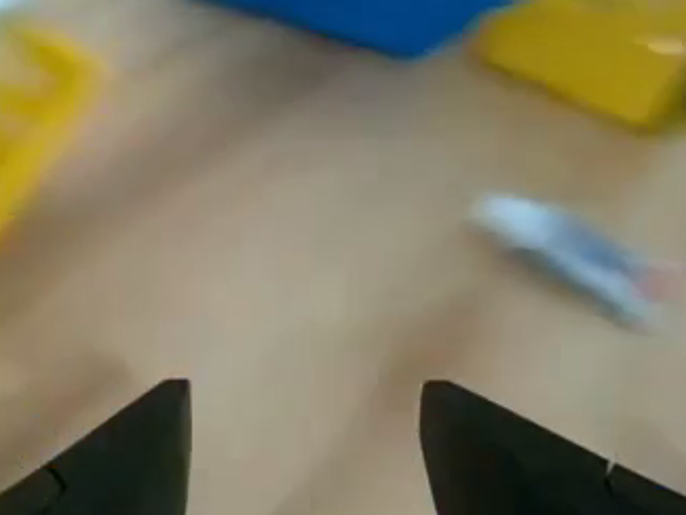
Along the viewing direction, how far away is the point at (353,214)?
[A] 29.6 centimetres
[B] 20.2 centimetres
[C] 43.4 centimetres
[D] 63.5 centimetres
[A] 29.6 centimetres
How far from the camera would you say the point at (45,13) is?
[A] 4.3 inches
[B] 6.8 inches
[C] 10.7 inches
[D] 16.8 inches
[C] 10.7 inches
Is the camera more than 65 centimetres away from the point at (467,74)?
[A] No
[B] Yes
[A] No
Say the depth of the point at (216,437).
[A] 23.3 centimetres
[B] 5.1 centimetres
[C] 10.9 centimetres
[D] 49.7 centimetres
[A] 23.3 centimetres
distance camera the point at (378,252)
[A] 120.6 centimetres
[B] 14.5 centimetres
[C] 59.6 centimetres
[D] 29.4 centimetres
[D] 29.4 centimetres
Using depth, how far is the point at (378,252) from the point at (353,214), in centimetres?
1.9 centimetres
